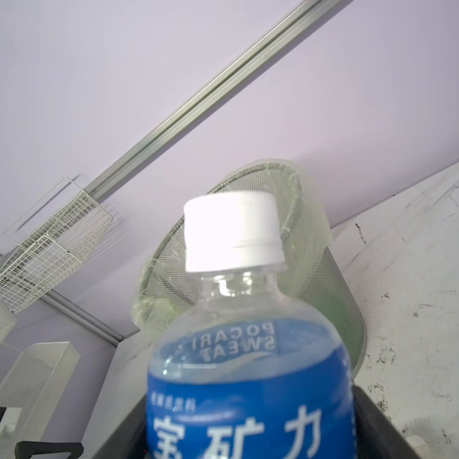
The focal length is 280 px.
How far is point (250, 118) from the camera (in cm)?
56.7
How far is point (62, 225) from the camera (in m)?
0.676
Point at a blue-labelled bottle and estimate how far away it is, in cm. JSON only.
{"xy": [252, 430], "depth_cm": 5.8}
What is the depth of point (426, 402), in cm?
36.1
